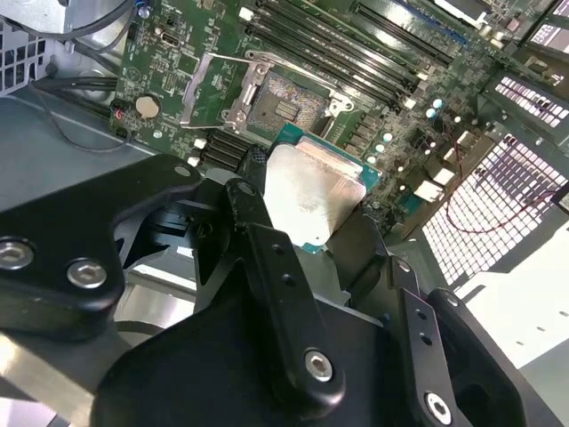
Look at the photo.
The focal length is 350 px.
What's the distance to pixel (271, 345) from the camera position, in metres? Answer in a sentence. The camera sees pixel (271, 345) at a depth of 0.064 metres.
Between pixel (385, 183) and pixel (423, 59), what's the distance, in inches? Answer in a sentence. From pixel (385, 183) to pixel (423, 59) it is 4.7 inches.
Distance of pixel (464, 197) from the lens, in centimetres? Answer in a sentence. From where the picture was taken, pixel (464, 197) is about 30.2 centimetres away.
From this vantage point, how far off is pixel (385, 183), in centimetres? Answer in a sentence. From where the picture was taken, pixel (385, 183) is about 35.5 centimetres away.
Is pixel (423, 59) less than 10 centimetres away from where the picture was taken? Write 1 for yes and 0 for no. 0
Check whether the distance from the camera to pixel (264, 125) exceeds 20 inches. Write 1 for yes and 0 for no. 0
